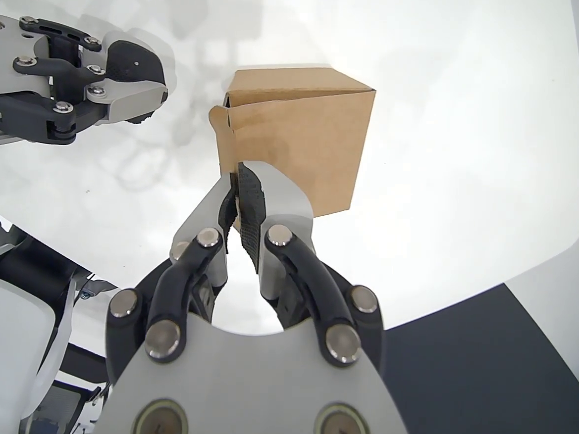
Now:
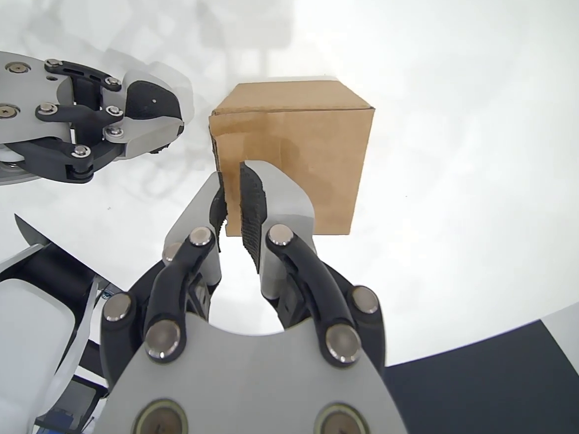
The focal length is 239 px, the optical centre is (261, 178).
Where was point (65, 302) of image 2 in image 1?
[44, 300]
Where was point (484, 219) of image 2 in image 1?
[460, 186]
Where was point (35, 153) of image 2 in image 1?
[14, 107]
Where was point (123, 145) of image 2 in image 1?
[106, 106]
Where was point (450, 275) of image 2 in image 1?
[430, 242]
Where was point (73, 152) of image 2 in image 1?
[54, 107]
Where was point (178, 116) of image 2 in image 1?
[161, 81]
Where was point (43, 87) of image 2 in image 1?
[19, 43]
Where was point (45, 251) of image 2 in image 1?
[17, 250]
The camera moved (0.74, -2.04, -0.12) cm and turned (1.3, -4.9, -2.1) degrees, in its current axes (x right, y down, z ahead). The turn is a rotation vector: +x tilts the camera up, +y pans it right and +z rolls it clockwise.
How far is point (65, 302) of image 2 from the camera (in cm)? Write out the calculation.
In image 1: (44, 300)
Lens distortion: too large to triangulate
Estimated depth: about 55.0 cm
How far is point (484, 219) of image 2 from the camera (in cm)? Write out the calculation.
In image 1: (460, 186)
Lens distortion: too large to triangulate
Estimated depth: about 22.8 cm
